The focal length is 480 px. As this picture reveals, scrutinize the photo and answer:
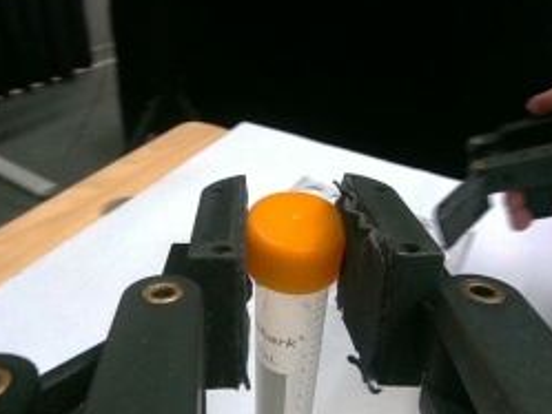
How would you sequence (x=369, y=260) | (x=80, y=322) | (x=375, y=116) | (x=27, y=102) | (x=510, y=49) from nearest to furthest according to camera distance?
(x=369, y=260) < (x=80, y=322) < (x=510, y=49) < (x=375, y=116) < (x=27, y=102)

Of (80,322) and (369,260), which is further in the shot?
(80,322)

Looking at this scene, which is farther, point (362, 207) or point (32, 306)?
point (32, 306)

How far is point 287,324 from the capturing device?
10.1cm

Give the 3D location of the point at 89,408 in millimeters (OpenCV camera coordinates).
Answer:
(-20, 22, 50)

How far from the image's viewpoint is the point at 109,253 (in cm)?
44.9

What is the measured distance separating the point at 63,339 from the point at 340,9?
3.263 ft

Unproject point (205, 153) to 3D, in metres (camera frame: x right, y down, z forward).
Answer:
(-0.094, -0.070, 0.627)

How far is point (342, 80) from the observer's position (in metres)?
1.20

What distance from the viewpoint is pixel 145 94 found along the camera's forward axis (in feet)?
5.20

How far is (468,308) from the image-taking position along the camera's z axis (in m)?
0.07

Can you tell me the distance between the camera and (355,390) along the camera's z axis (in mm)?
348

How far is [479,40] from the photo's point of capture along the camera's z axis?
975 mm

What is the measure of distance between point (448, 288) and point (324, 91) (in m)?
1.21

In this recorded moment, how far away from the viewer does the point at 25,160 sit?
5.845ft

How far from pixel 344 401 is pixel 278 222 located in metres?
0.28

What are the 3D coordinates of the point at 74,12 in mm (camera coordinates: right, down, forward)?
(-1029, -995, 2379)

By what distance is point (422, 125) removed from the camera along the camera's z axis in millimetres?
1118

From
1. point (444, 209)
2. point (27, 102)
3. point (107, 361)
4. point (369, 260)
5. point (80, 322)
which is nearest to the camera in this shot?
point (107, 361)

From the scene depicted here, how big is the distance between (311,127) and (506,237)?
0.85m

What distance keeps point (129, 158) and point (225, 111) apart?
0.92 meters

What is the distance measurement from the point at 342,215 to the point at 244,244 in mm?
26

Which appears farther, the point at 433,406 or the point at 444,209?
the point at 444,209
